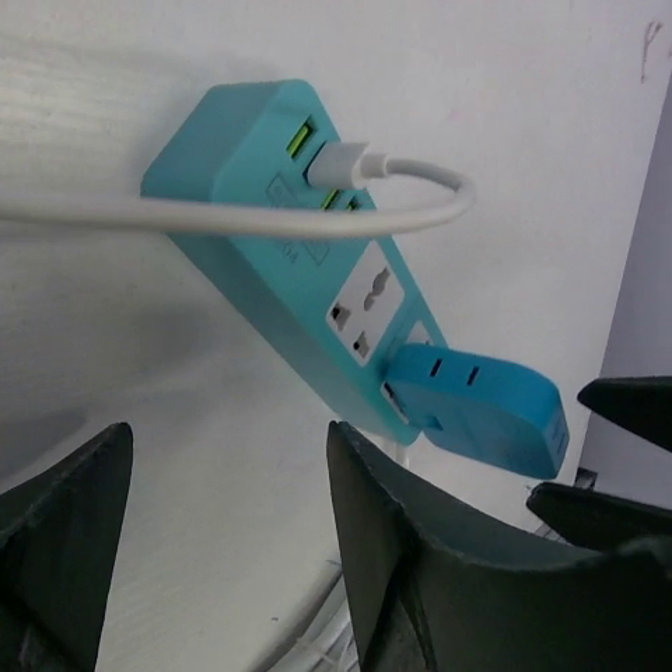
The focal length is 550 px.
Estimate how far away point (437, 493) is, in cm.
9.6
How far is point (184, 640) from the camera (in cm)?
20.9
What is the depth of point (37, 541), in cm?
8.1
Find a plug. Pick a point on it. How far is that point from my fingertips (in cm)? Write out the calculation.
Where the fingertips would meet: pixel (230, 430), depth ≈ 14.8 cm
Plug: pixel (493, 412), depth ≈ 17.0 cm
Ahead = object depth - fingertip depth = 17.0 - 14.8 = 2.2 cm
Right of the fingertips ≈ 8.1 cm
Down from the fingertips ≈ -0.2 cm
Distance = √(ahead² + right² + down²) = √(2.2² + 8.1² + (-0.2)²) = 8.4 cm
